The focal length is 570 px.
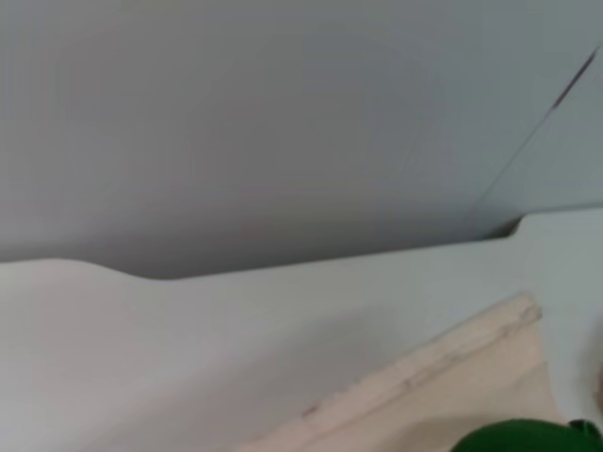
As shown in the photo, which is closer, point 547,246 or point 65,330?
point 65,330

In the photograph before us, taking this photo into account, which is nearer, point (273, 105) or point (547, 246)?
point (273, 105)

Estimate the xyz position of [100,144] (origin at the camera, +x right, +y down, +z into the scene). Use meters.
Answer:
(-0.149, -0.064, 0.441)

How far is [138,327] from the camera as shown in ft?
1.676

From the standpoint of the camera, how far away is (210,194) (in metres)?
0.524

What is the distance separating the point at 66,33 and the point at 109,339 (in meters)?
0.258

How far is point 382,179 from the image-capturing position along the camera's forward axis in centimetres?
57.1

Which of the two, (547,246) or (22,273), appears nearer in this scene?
(22,273)

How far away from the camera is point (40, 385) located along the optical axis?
0.462m

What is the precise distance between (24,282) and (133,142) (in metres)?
0.172

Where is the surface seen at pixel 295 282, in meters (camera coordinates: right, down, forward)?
(0.000, 0.055, 0.578)

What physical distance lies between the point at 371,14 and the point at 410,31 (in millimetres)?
38

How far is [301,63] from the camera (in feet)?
1.385

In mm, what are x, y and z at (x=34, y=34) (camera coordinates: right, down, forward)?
(-160, -120, 356)

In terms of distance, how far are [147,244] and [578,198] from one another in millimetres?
515

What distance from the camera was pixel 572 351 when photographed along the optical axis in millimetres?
626

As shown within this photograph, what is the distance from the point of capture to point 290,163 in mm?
514

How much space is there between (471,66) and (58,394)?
16.65 inches

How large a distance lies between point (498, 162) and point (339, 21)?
0.278 meters

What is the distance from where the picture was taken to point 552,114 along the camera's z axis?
1.802 ft

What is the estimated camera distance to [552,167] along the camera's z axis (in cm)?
63.1
